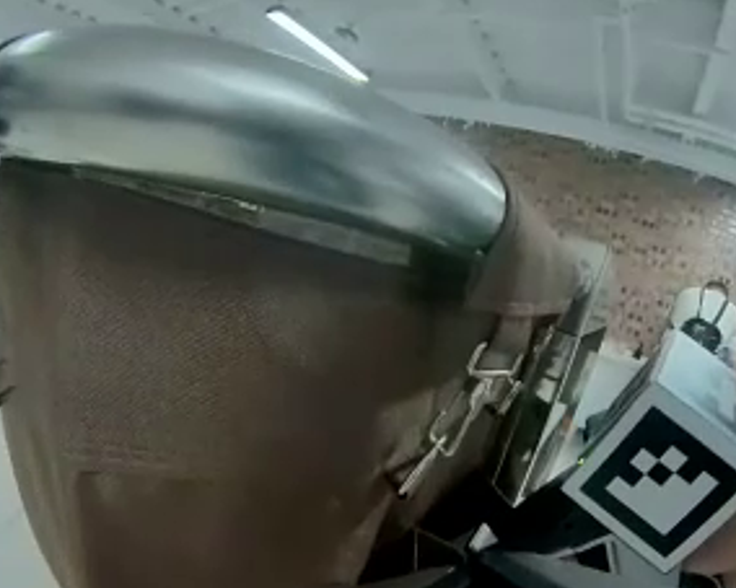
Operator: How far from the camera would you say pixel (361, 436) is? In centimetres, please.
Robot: Roughly 10.9 centimetres.
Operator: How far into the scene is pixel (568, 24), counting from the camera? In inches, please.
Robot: That's 86.3 inches.
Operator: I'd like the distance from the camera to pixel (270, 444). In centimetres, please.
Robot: I'd estimate 9.5 centimetres.
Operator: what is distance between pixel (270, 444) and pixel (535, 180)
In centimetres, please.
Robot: The distance is about 348.9 centimetres.
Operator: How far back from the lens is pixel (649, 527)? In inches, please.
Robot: Its depth is about 4.5 inches.
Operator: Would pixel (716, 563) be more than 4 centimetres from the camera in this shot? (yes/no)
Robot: Yes
